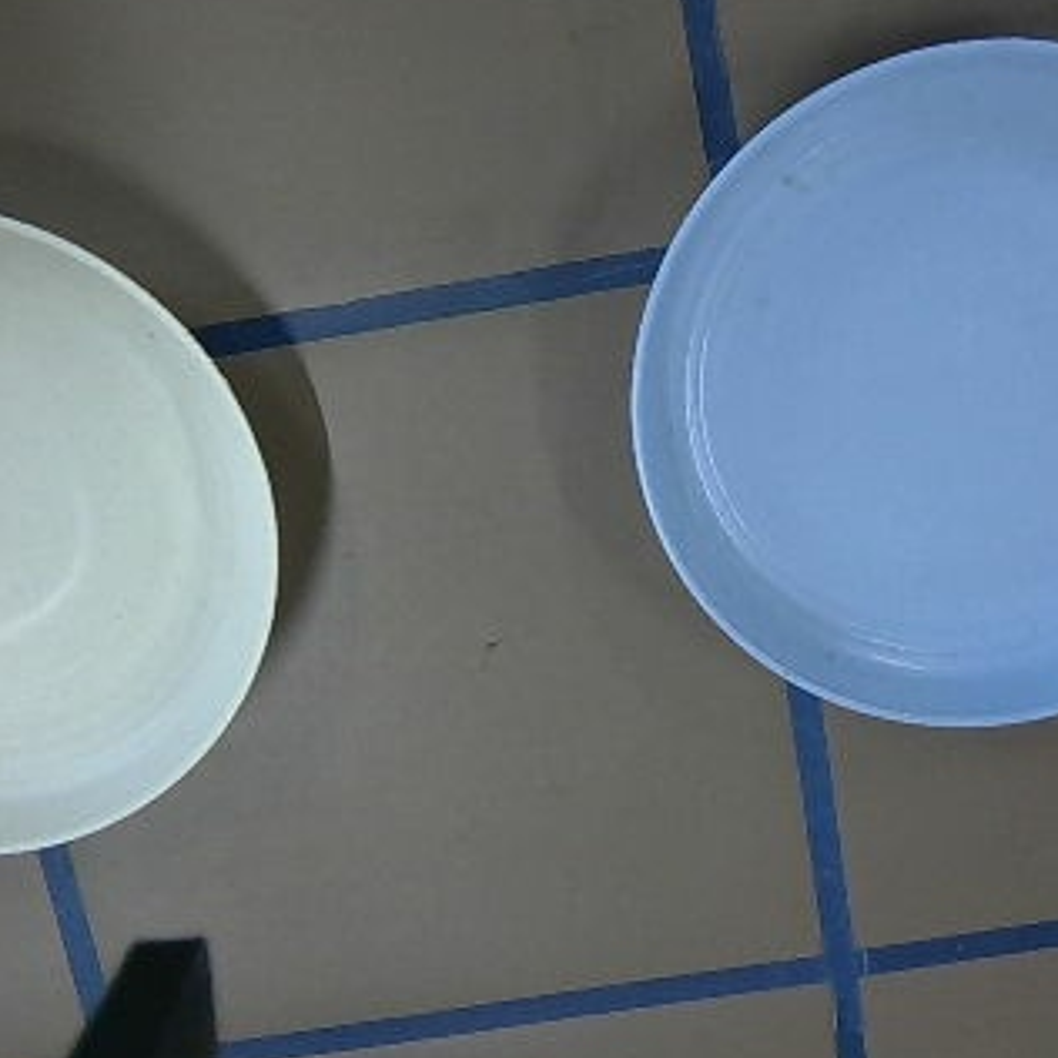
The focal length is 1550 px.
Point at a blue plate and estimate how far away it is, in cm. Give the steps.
Pixel: (982, 396)
Edges: (986, 41), (986, 721)
Apparent size = 721 − 41 = 680 px
Physical size ≈ 20.3 cm
Distance = focal length × physical size / apparent size = 1550 × 20.3 / 680 = 46.3 cm
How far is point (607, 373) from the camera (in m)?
0.468
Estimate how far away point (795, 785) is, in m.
0.499
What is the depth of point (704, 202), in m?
0.433
